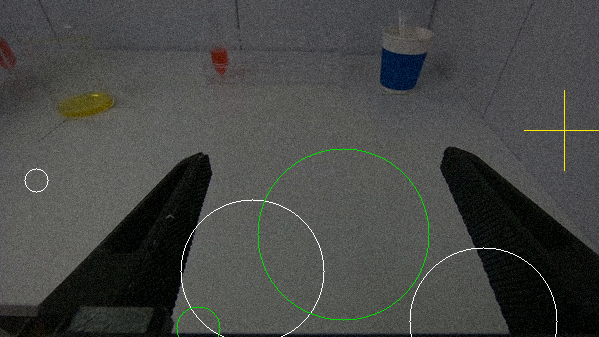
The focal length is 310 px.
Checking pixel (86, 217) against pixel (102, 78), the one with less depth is pixel (86, 217).
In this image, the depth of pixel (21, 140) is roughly 38.3 centimeters.
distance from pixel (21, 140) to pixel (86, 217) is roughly 19.7 centimeters
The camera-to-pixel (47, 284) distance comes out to 22.9 centimeters.
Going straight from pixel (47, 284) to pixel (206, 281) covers 11.8 centimeters.
